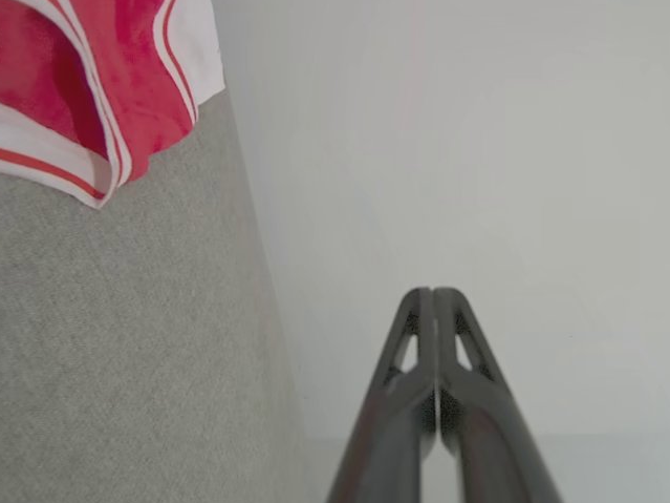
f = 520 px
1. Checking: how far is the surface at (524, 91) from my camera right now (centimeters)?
51.2
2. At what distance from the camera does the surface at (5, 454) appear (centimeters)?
19.3
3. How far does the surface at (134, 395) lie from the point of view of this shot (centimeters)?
25.6
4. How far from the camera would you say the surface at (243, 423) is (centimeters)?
37.7
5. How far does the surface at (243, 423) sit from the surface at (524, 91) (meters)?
0.407
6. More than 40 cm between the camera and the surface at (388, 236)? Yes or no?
yes
